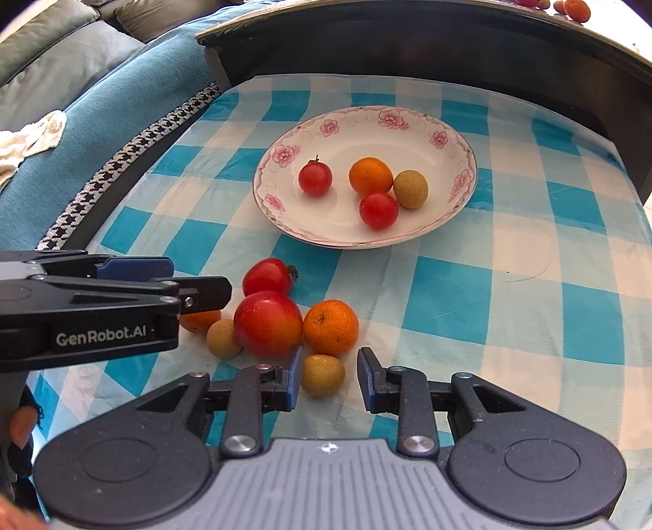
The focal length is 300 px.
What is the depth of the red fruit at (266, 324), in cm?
18.1
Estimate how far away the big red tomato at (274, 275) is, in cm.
20.9
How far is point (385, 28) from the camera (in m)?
0.24
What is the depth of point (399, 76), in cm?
28.9
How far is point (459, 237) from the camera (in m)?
0.21
